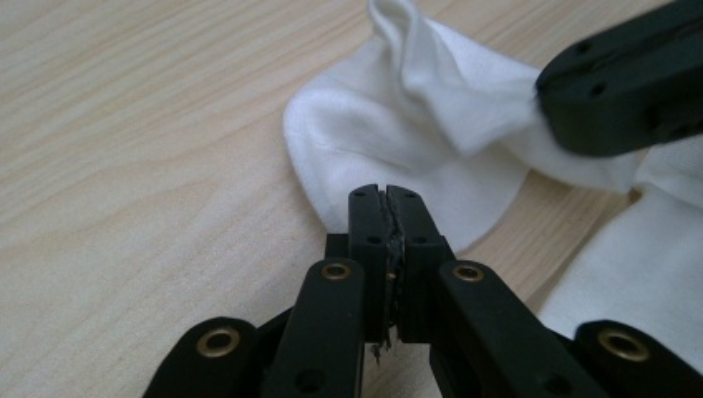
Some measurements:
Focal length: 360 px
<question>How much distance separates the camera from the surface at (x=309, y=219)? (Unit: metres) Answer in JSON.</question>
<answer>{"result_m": 0.11}</answer>
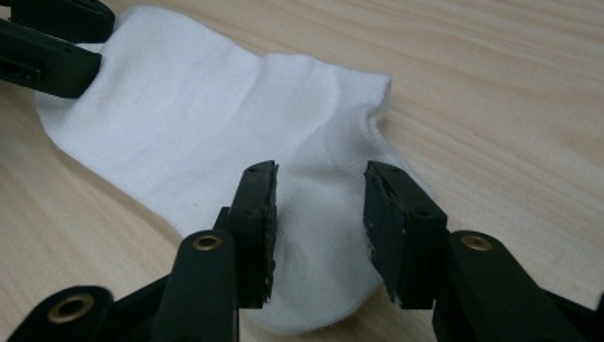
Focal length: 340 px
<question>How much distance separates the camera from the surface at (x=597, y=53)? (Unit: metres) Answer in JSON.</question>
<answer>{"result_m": 0.14}</answer>
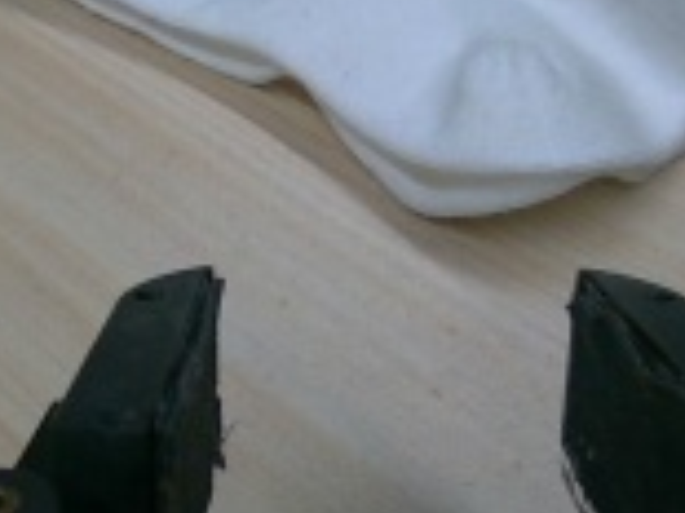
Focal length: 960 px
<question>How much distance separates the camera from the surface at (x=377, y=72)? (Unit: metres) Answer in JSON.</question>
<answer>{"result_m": 0.16}</answer>
